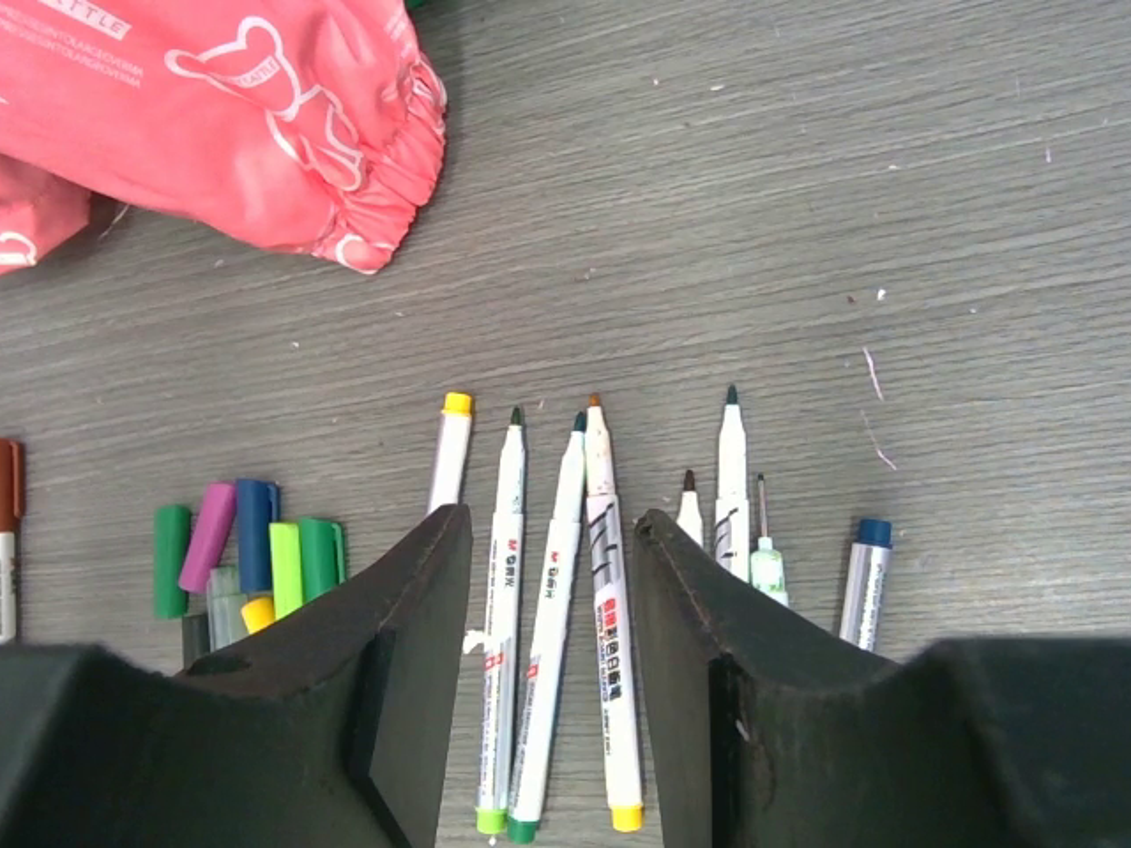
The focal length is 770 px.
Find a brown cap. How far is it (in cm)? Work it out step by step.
Position in the image: (0, 451)
Endpoints: (1, 438), (4, 530)
Size in pixels = √((4 - 1)² + (530 - 438)²) = 92 px
Actual size ≈ 3.8 cm
Depth = focal length · actual size / size in pixels = 770 · 3.8 / 92 = 31.8 cm
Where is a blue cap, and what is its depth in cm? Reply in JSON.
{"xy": [875, 530], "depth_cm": 21.7}
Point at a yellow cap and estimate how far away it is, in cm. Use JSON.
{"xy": [624, 813], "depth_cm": 22.5}
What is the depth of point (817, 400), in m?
0.234
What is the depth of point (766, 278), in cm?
24.4
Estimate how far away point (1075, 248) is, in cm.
22.0
